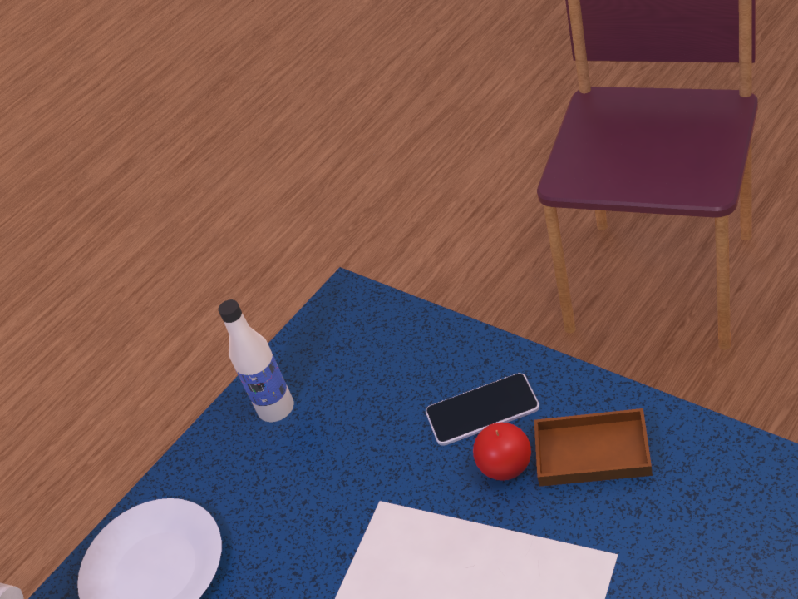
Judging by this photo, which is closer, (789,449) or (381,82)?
(789,449)

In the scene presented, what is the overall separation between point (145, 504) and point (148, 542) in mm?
58

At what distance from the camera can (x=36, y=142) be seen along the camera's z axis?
4.011m

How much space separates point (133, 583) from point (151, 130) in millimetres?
2562

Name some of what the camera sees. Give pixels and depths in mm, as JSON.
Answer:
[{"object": "phone", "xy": [481, 408], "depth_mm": 1664}, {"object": "bottle", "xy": [256, 366], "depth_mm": 1658}]

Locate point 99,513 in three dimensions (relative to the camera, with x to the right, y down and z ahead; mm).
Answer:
(-739, 528, 2766)

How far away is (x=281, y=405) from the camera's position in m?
1.730

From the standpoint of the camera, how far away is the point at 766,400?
2564mm

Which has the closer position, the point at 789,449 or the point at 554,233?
the point at 789,449

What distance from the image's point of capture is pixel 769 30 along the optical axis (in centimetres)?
352.1

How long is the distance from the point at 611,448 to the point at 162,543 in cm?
66.0

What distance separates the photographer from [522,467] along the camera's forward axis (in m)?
1.543

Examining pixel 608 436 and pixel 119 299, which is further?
pixel 119 299

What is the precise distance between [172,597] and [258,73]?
2737 millimetres

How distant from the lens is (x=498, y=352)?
1745 mm

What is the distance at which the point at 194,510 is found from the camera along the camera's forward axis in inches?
64.33

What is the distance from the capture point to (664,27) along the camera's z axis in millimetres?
2552

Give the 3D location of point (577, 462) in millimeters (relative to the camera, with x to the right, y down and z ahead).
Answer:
(249, 227, 1568)
